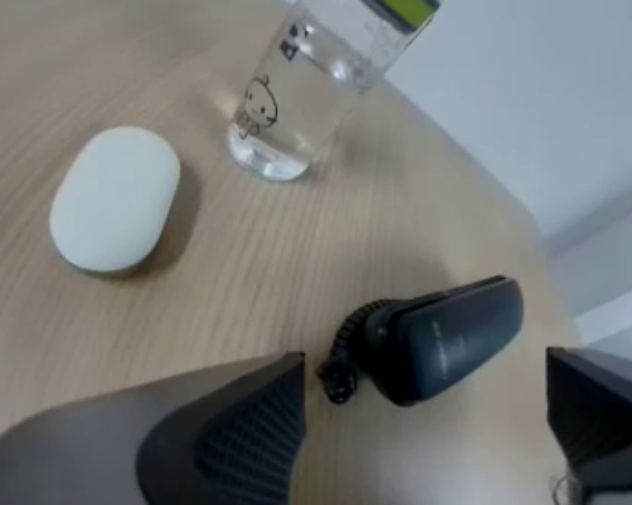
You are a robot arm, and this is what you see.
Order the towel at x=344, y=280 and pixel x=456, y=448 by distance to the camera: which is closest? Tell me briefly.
This photo doesn't show any towel.
Point to a bottle.
x=340, y=32
If I drew a straight line from pixel x=274, y=344 to pixel x=221, y=144, how long would it be? No need to be exact. Use a full sentence.
The actual distance between pixel x=274, y=344 and pixel x=221, y=144 is close to 13 centimeters.
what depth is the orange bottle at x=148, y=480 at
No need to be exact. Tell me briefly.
I can't find the orange bottle in this picture.
